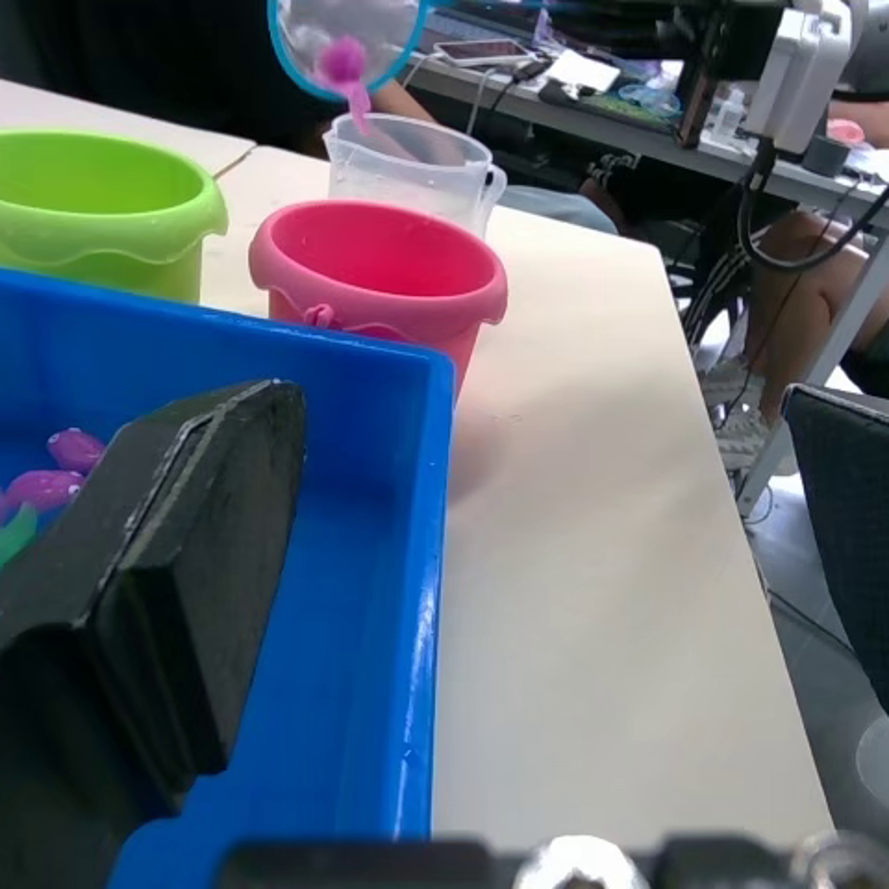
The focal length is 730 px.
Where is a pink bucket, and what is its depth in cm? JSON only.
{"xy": [356, 267], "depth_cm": 37.7}
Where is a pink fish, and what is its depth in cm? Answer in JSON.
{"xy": [76, 452], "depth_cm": 27.7}
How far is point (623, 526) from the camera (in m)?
0.356
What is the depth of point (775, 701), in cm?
29.1
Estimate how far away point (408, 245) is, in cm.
37.8
